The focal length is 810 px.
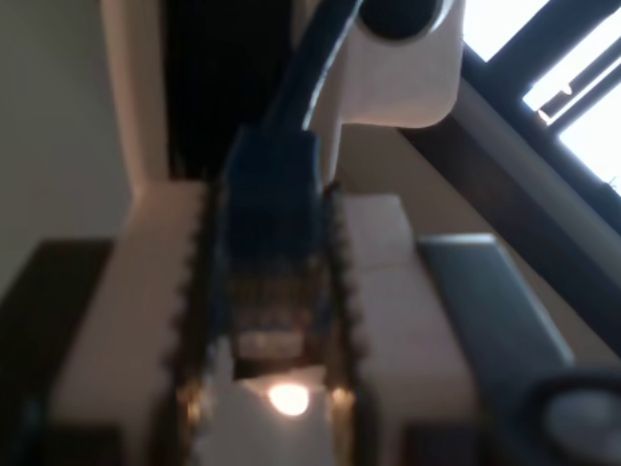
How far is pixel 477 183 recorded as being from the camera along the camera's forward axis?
226.7 centimetres

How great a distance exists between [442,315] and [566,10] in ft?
7.756

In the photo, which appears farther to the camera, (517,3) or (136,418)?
(517,3)

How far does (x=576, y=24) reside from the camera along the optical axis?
2.263 meters

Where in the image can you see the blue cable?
(318, 62)

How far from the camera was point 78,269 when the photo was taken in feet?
0.273

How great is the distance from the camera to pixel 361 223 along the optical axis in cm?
10.0

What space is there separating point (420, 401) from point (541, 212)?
2.178m

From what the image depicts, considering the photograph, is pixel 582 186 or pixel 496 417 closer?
pixel 496 417

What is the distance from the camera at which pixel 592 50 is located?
2.295 meters

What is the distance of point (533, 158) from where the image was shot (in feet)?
7.223

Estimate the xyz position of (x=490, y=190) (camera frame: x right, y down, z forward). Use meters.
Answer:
(0.492, -0.117, 2.241)

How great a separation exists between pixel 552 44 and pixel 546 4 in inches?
4.36

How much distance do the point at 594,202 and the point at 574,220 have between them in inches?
6.38

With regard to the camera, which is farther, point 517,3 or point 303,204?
point 517,3

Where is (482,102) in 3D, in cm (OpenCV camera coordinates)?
(47.1, -35.8, 224.0)

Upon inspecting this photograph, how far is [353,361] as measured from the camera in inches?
2.56

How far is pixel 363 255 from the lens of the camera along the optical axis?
0.301 feet
